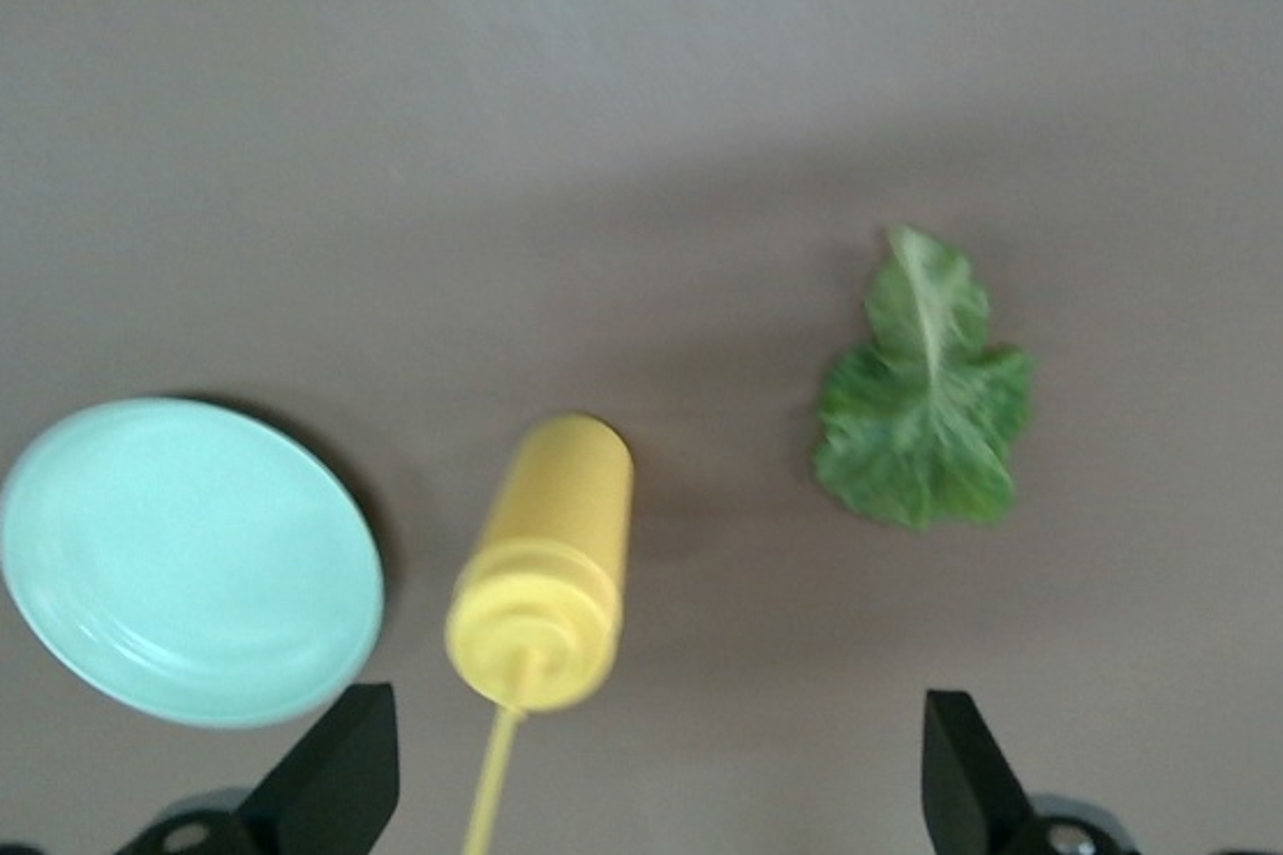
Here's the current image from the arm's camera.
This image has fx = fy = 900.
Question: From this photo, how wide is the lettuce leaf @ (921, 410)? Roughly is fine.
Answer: 4 in

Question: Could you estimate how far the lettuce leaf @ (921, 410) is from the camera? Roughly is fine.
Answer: 18 in

